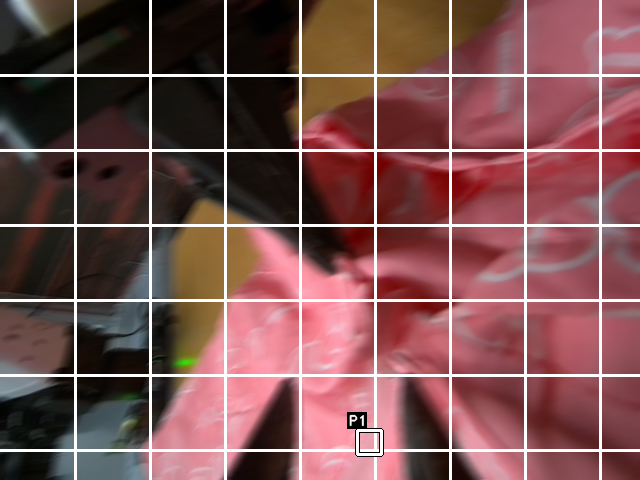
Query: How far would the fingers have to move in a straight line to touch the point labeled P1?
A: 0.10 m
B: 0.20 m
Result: A
